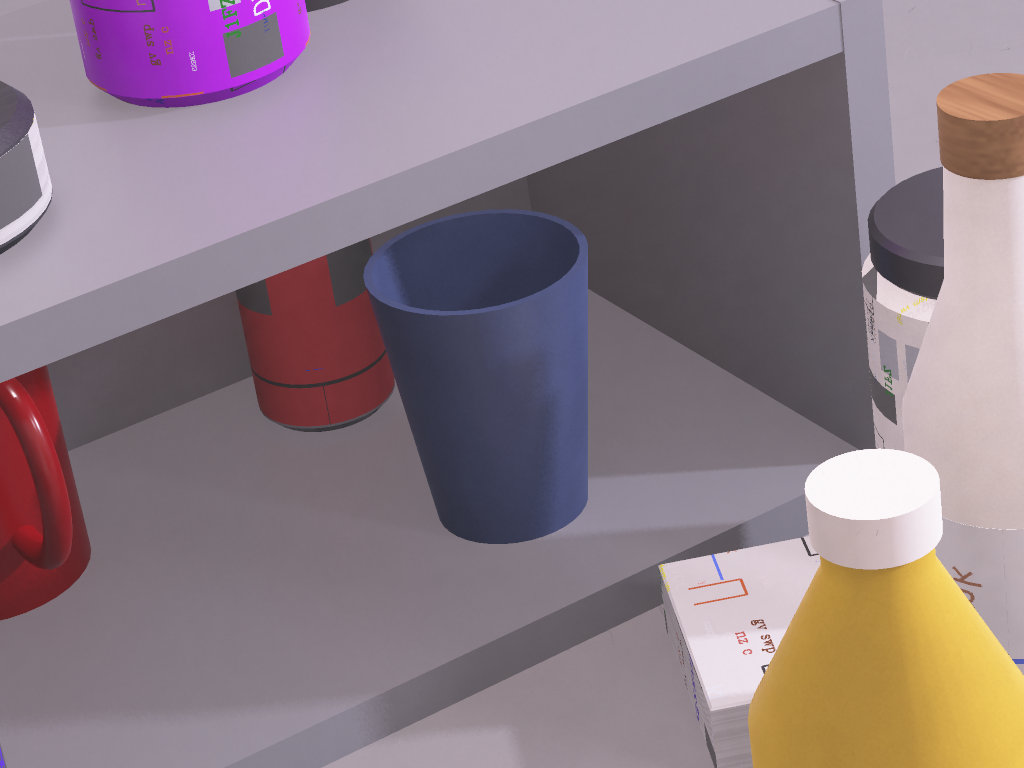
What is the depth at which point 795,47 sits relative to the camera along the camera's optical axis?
36.03 inches

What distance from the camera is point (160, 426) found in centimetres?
109.3

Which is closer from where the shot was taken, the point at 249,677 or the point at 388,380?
the point at 249,677

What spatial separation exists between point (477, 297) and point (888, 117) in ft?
0.527

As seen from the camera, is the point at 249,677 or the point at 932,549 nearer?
the point at 932,549

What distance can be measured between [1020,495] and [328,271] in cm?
34.5

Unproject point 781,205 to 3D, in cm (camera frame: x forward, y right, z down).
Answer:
(99.5, 9.5, -6.3)

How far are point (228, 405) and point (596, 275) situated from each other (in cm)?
15.7

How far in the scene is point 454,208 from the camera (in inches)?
44.96

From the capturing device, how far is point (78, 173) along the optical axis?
0.880 meters

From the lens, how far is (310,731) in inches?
35.76

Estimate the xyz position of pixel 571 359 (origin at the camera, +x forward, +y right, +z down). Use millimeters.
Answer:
(959, 20, -8)

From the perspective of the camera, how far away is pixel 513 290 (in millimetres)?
1003

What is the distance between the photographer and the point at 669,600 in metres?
0.929

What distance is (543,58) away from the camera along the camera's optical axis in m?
0.911

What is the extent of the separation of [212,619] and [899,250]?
0.903 ft

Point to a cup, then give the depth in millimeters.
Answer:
(491,366), 942 millimeters

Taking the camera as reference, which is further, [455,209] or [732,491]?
[455,209]
